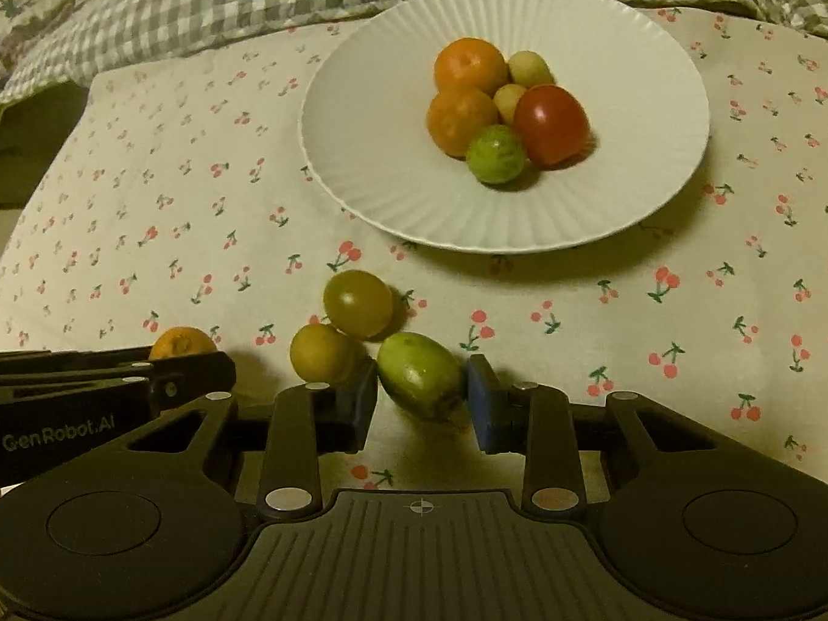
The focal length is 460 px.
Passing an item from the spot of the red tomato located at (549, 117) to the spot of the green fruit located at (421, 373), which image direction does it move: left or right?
left
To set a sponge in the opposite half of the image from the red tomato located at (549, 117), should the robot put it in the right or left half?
left
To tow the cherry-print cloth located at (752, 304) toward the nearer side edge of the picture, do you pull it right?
yes
